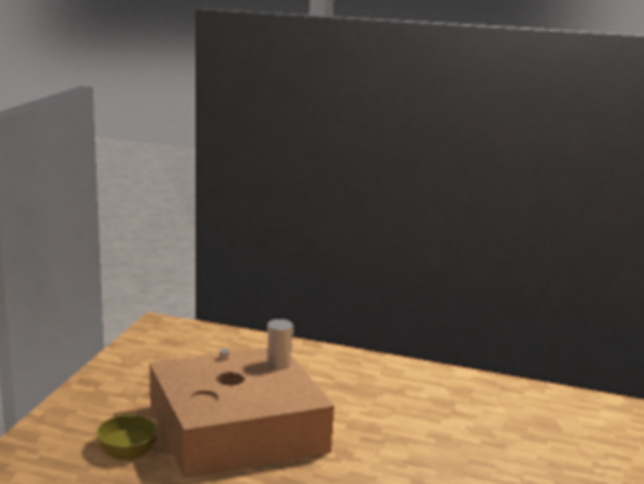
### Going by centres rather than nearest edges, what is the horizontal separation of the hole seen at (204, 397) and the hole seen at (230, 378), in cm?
~5.7 cm

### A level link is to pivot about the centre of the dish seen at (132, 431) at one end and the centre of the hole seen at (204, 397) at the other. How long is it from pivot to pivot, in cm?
~9.5 cm

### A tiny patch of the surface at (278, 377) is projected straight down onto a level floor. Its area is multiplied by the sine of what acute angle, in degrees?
~89 degrees

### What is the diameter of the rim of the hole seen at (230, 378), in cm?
~3.7 cm

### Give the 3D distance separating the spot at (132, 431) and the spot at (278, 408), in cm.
~19.5 cm

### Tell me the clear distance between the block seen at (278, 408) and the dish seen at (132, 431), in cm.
~1.3 cm

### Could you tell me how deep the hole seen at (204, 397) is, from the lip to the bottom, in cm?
~0.5 cm

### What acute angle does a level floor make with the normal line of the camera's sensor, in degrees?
~20 degrees

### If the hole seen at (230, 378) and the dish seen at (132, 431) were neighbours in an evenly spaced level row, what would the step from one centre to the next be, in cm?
~13.8 cm

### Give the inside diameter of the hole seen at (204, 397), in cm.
~3.5 cm

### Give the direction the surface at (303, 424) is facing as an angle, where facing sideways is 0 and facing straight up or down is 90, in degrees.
~0 degrees

